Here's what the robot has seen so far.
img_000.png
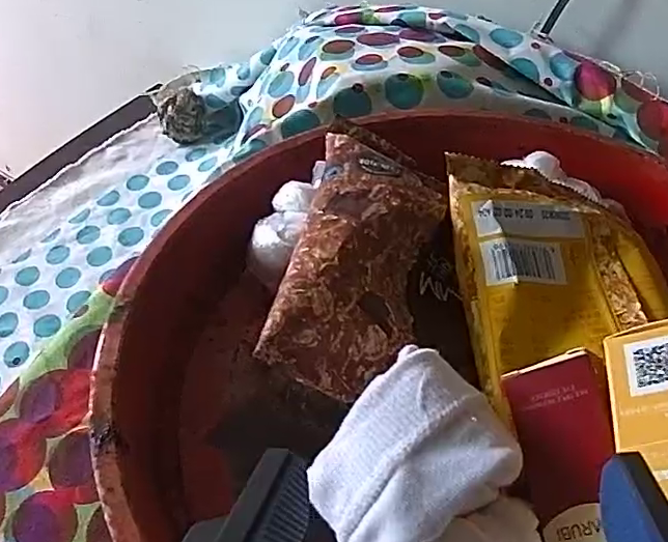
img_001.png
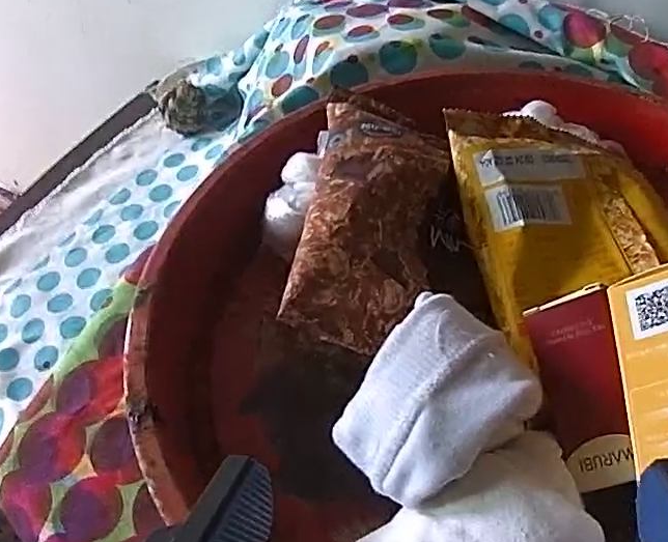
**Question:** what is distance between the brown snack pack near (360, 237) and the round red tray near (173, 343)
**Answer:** About 8.6 centimetres

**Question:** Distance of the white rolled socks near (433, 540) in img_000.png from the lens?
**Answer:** About 15.7 centimetres

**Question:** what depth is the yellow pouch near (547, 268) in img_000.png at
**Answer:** About 23.7 centimetres

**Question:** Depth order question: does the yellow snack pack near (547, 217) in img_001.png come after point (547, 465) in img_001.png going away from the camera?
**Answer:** Yes

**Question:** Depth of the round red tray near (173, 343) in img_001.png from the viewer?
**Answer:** About 24.8 centimetres

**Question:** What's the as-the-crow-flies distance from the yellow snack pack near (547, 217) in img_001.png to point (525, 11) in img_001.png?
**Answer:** About 23.6 centimetres

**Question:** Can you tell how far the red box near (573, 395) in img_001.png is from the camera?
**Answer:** About 18.4 centimetres

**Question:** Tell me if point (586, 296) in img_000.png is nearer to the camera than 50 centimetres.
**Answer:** Yes

